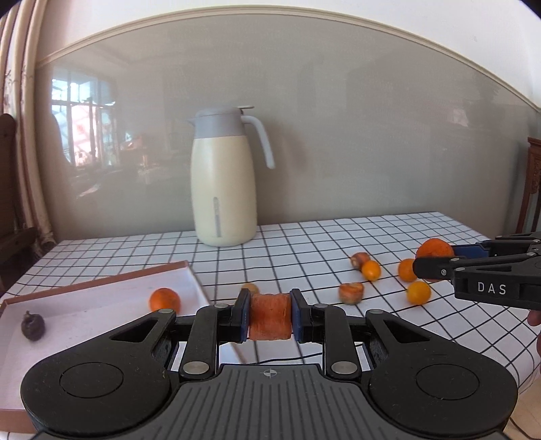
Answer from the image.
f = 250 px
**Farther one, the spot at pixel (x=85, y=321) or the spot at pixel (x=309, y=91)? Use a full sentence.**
Of the spot at pixel (x=85, y=321) and the spot at pixel (x=309, y=91), the one with the larger depth is the spot at pixel (x=309, y=91).

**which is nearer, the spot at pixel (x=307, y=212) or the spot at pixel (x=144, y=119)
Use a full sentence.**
Between the spot at pixel (x=307, y=212) and the spot at pixel (x=144, y=119), the one closer to the camera is the spot at pixel (x=144, y=119).

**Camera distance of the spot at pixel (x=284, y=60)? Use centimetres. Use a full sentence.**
The spot at pixel (x=284, y=60) lies at roughly 51.2 centimetres from the camera.

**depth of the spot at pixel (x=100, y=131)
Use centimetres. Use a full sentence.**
From where the picture was taken, the spot at pixel (x=100, y=131) is about 50.6 centimetres away.

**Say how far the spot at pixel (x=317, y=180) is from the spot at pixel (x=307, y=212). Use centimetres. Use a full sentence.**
The Euclidean distance from the spot at pixel (x=317, y=180) to the spot at pixel (x=307, y=212) measures 8.8 centimetres.

